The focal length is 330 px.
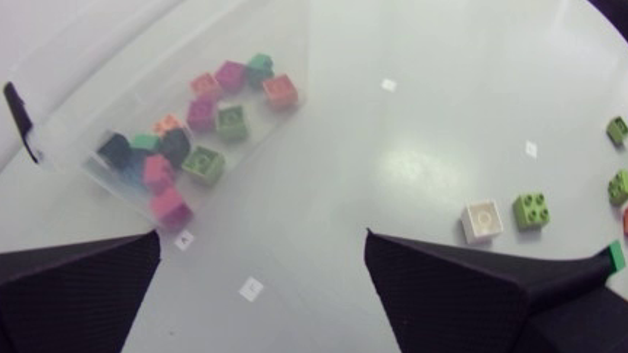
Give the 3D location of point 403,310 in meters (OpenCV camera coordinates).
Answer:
(0.026, 0.038, 0.086)

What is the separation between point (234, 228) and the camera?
30.5cm

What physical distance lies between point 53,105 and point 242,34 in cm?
21.4

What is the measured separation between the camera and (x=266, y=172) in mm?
337

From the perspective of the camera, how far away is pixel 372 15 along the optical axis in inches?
18.79

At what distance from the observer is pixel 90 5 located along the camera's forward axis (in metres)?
0.243

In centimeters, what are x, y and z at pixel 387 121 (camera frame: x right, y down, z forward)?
(8.4, -6.1, 36.1)

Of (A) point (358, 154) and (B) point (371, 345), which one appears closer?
(B) point (371, 345)

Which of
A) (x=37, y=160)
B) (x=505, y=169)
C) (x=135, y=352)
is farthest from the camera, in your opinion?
(x=505, y=169)

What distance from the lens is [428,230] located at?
29.3 cm

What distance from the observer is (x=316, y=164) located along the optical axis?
33.8cm

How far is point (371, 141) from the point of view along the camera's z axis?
349 mm

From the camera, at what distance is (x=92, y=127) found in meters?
0.151

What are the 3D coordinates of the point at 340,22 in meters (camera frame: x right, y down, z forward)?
(0.048, -0.235, 0.470)

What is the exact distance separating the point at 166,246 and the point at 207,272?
5.3 cm

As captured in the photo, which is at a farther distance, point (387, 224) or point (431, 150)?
point (431, 150)

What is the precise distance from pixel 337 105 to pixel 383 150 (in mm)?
80

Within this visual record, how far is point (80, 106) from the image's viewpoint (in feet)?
0.920

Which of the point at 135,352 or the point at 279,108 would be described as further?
the point at 279,108

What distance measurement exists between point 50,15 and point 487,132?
64.8 centimetres

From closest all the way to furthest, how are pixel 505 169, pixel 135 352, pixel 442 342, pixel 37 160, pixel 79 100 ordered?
pixel 442 342 < pixel 37 160 < pixel 135 352 < pixel 79 100 < pixel 505 169

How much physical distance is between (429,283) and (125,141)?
7.68 inches

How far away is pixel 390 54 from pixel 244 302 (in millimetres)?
357
